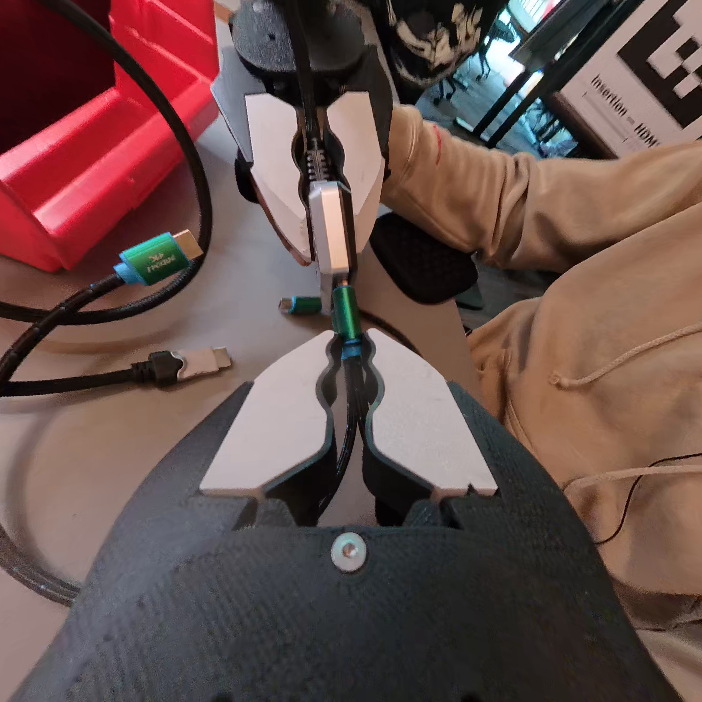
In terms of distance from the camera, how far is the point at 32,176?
20.0 cm

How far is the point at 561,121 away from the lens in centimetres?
50.6

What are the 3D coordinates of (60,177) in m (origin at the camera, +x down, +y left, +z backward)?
(-0.123, 0.206, -0.209)

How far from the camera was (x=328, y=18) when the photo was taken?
166mm

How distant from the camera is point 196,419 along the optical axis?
0.189 m

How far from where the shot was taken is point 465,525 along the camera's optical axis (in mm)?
57

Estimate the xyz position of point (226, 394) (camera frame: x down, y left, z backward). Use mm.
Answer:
(30, 86, -204)

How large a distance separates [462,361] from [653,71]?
527 mm

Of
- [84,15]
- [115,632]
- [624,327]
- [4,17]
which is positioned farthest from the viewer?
[624,327]

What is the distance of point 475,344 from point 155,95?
0.386 metres

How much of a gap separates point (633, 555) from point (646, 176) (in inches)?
14.56

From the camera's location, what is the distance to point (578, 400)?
0.308m

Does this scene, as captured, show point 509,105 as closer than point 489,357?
No

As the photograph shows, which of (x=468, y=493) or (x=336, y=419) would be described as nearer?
(x=468, y=493)

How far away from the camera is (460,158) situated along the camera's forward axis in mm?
319

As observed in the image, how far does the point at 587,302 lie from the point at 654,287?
5.2 cm

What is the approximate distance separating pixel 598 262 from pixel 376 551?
1.297 ft

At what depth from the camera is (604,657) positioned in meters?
0.040

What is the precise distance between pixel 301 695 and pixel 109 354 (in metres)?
0.207

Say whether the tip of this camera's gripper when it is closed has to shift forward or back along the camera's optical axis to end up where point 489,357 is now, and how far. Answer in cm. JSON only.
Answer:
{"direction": "forward", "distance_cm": 22.6}

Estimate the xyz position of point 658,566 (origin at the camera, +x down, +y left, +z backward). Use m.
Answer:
(0.180, -0.258, -0.247)

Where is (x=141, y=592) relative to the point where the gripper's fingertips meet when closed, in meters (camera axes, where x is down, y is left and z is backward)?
(0.046, 0.031, 0.099)

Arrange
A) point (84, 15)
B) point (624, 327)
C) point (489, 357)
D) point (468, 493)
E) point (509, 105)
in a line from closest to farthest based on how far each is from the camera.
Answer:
1. point (468, 493)
2. point (84, 15)
3. point (624, 327)
4. point (489, 357)
5. point (509, 105)

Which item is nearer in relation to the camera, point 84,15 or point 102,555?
point 102,555

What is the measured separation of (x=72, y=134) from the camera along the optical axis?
0.223 meters

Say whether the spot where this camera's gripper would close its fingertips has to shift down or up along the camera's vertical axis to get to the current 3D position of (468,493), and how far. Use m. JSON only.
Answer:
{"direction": "down", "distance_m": 0.040}

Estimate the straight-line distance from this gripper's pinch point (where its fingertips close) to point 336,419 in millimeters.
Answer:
112
